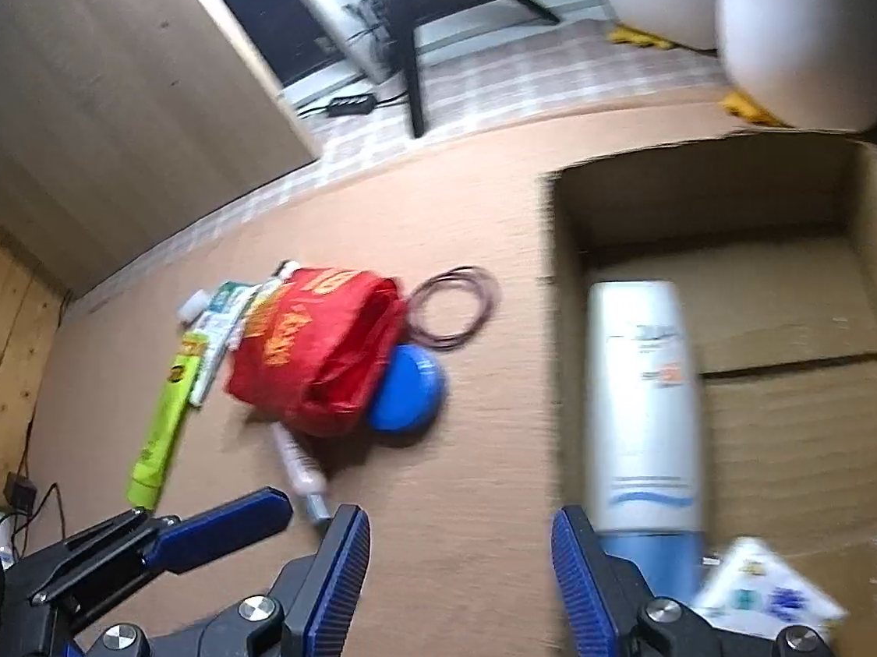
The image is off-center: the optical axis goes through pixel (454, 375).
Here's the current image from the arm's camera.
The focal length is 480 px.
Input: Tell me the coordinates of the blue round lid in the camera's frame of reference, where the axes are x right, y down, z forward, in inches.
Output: (-1.0, 0.0, 9.9)
